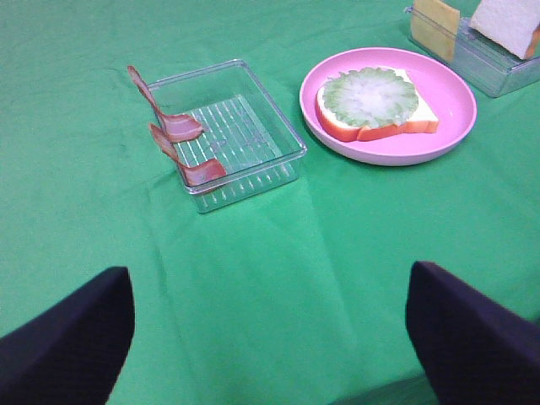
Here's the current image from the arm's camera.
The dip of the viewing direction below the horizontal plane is 52 degrees.
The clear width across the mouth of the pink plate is 0.197 metres.
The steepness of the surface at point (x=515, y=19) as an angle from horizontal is 81 degrees.
